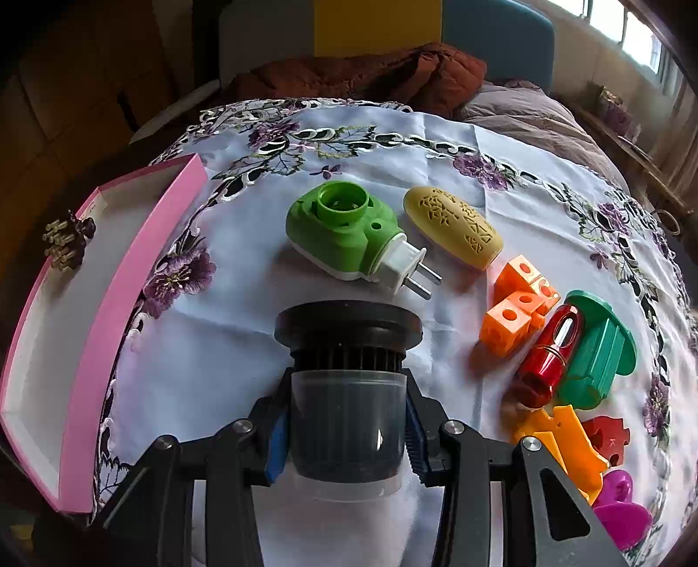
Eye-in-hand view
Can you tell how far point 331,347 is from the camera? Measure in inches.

3.4 inches

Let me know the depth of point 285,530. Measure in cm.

7.9 centimetres

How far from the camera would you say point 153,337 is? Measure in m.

0.131 metres

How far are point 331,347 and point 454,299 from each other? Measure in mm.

94 millimetres

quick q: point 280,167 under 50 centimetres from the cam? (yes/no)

yes

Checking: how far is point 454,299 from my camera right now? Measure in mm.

150 millimetres

